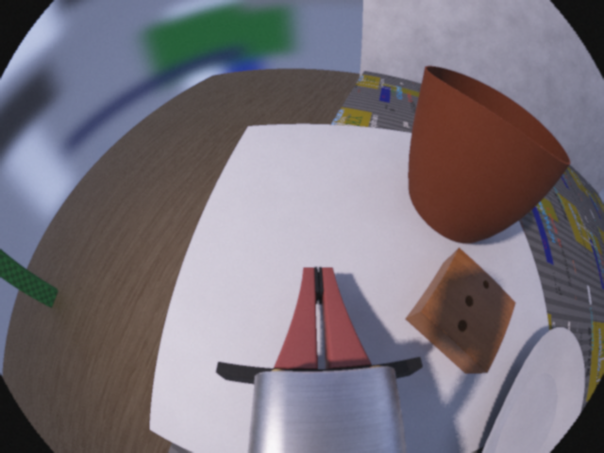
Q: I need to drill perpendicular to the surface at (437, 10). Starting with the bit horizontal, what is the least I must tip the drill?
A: 0°
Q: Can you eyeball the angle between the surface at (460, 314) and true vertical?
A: 89°
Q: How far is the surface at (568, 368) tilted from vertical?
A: 59°
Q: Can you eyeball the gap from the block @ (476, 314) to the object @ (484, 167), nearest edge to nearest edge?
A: 0.6 inches
